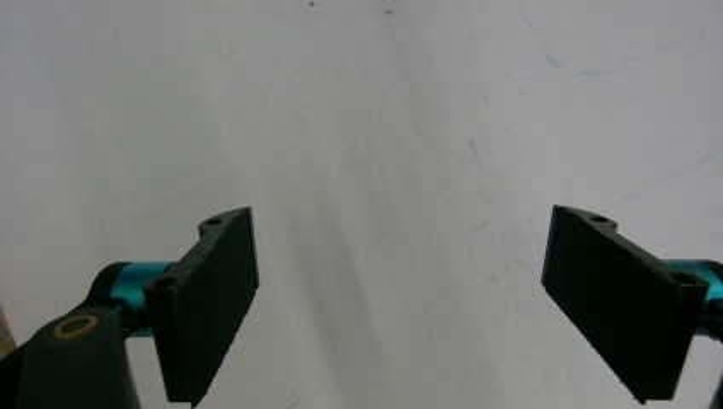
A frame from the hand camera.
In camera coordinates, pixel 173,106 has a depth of 18.4cm.
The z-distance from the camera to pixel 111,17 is 18.5cm.
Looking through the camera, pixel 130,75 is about 18.3cm away.
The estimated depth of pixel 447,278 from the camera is 19.4cm.
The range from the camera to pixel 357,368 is 18.4cm.
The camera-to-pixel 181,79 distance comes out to 18.6cm.
